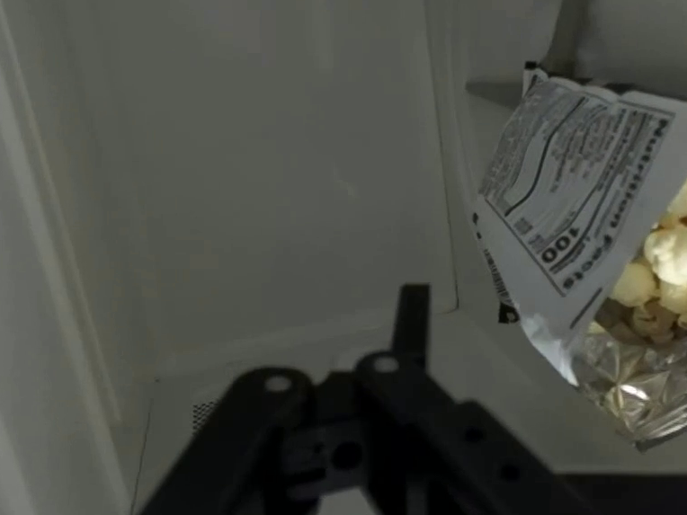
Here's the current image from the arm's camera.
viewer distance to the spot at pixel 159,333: 47.7cm
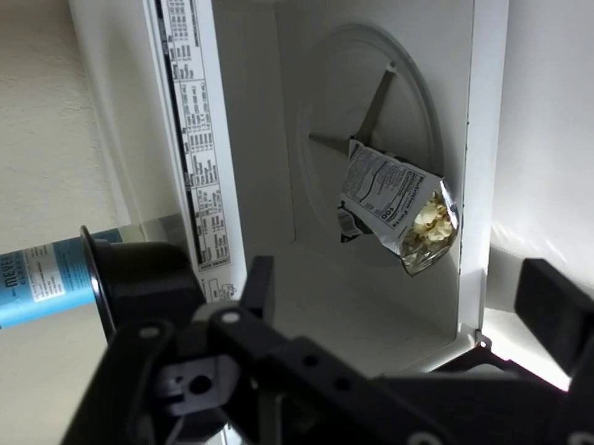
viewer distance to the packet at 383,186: 42.9cm
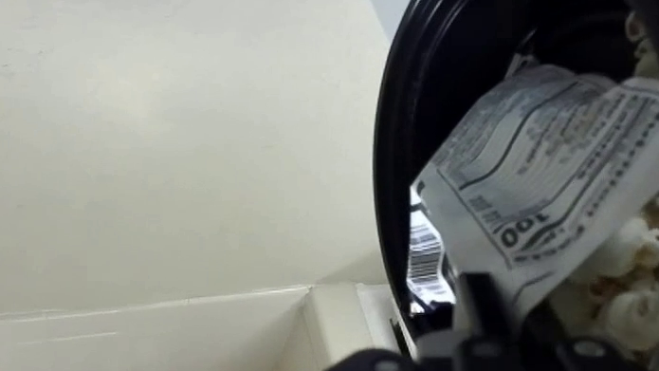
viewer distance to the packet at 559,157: 16.7cm
